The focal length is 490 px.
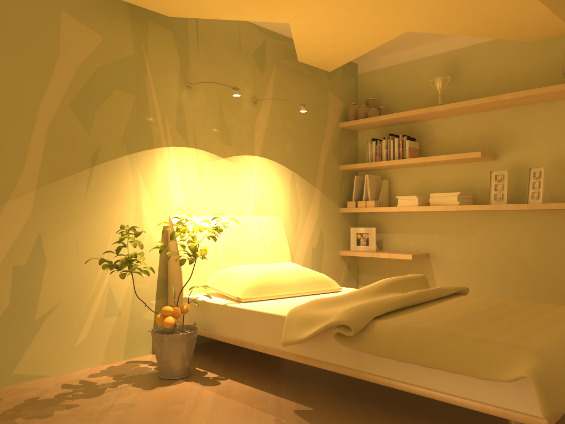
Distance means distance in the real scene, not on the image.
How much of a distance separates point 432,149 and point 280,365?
7.81ft

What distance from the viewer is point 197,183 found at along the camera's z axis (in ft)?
11.2

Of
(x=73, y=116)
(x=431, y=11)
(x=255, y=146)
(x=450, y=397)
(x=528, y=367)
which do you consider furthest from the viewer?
(x=255, y=146)

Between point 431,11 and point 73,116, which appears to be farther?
point 431,11

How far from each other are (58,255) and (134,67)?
1253 mm

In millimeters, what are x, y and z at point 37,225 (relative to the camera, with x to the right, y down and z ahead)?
(-1334, 74, 2662)

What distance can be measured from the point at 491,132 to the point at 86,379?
338 cm

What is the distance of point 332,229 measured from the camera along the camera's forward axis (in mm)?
4508

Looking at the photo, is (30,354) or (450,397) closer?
(450,397)

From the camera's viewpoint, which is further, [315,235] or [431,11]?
[315,235]

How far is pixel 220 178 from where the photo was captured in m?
3.58

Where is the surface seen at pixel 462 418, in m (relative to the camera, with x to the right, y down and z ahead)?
(0.78, 0.90, 2.13)

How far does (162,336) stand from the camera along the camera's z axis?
8.57 feet

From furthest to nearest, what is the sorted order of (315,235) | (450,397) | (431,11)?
(315,235) > (431,11) > (450,397)

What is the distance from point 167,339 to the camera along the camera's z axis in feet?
8.56

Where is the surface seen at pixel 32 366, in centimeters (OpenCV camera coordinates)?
(-135, 83, 263)

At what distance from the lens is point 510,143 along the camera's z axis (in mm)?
3805

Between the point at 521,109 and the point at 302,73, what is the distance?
1.77 meters

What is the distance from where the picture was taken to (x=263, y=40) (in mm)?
3904

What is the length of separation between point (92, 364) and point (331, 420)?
1534mm

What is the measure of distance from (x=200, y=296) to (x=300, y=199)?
147cm

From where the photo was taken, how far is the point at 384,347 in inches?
77.7

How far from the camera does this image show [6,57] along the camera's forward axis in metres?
2.57
